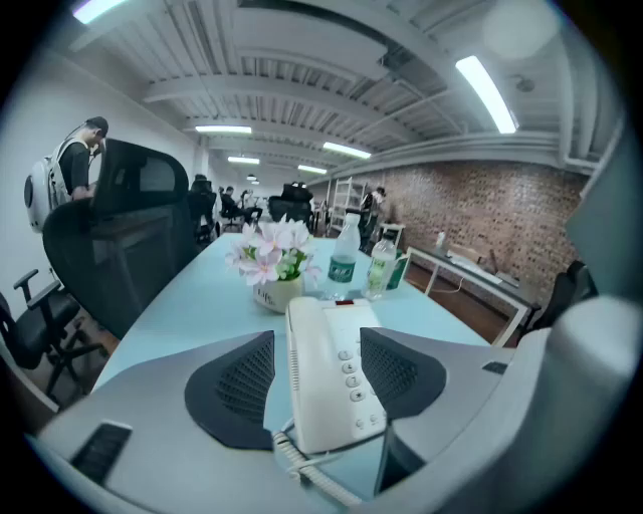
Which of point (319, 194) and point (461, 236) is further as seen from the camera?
point (319, 194)

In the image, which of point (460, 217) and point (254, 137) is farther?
point (254, 137)

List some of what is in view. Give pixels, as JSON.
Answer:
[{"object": "telephone handset", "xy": [309, 387]}]

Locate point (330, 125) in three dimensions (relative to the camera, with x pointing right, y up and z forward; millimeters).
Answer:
(201, 2925, 2806)

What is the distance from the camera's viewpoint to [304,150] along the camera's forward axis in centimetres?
411.3

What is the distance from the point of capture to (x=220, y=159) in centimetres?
365.6

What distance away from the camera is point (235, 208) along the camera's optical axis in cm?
329.6

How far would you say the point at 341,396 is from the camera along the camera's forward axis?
0.13 metres

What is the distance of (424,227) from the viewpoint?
9.581ft

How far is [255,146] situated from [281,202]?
3812 millimetres

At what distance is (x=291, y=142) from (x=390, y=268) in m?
4.84

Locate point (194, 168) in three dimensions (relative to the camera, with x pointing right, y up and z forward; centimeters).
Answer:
(-305.0, 211.0, 272.1)

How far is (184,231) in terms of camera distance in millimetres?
391

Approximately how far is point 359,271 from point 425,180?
3.54 metres

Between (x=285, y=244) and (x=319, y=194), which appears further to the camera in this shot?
(x=319, y=194)

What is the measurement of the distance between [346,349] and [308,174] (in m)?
5.47

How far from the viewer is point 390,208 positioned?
381.1 cm

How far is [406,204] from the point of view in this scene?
10.878 ft
